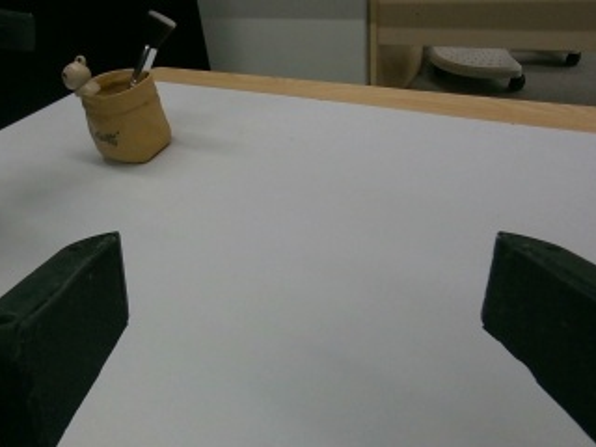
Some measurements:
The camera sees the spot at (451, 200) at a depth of 318 mm.
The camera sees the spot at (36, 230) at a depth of 345 mm.
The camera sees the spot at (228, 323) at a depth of 250 mm.
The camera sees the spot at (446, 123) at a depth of 406 mm.
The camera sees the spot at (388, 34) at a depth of 1435 mm.
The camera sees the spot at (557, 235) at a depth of 278 mm.
